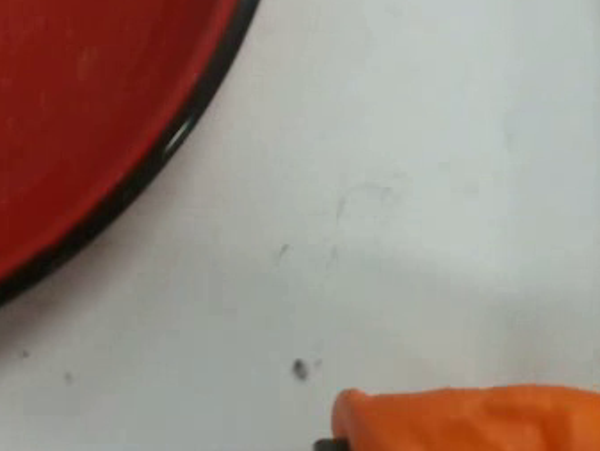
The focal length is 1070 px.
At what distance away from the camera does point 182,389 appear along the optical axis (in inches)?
9.22

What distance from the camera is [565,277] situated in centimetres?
23.5

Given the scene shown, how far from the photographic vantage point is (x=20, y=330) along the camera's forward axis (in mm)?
238

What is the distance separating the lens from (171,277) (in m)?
0.24

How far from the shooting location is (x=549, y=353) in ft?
0.76

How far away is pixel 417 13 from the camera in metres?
0.25

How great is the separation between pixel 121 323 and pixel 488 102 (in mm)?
96

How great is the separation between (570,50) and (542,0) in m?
0.01

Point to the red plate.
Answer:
[166,122]

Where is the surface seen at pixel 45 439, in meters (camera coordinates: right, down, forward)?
(-0.055, 0.047, 0.233)

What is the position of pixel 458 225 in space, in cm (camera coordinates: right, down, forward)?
(3.5, 0.0, 23.9)

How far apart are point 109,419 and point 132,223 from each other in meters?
0.04

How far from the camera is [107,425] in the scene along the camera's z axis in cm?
23.3

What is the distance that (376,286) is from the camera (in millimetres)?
237
